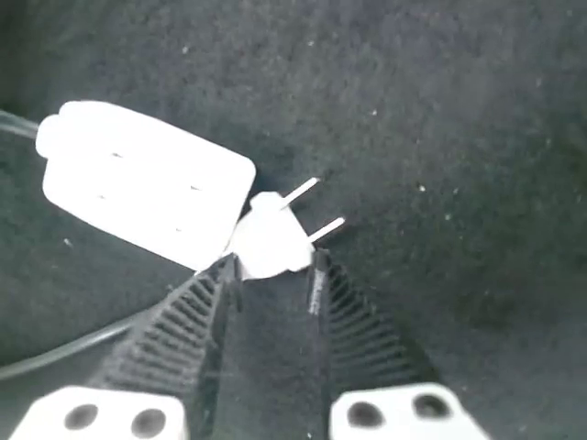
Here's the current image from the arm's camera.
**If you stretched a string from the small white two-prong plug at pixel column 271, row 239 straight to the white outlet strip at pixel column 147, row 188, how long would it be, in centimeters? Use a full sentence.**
The distance of the small white two-prong plug at pixel column 271, row 239 from the white outlet strip at pixel column 147, row 188 is about 3.6 centimeters.

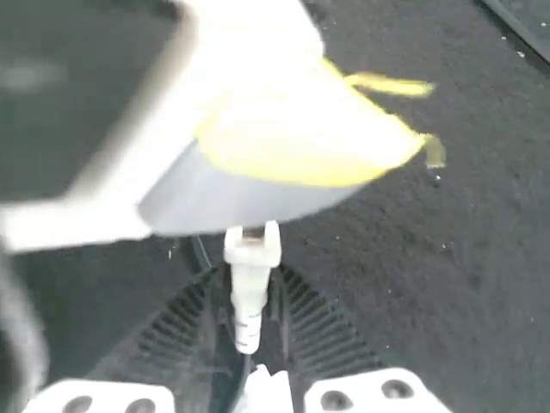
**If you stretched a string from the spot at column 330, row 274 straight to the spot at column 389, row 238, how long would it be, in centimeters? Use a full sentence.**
The distance of the spot at column 330, row 274 from the spot at column 389, row 238 is about 3.1 centimeters.

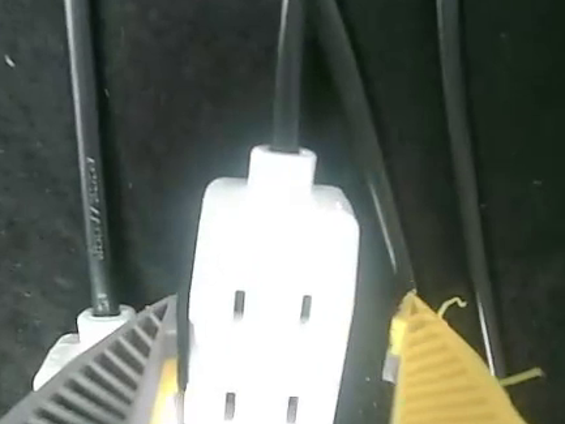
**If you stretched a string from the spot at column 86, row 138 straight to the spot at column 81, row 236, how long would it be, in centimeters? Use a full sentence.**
The distance of the spot at column 86, row 138 from the spot at column 81, row 236 is about 2.1 centimeters.

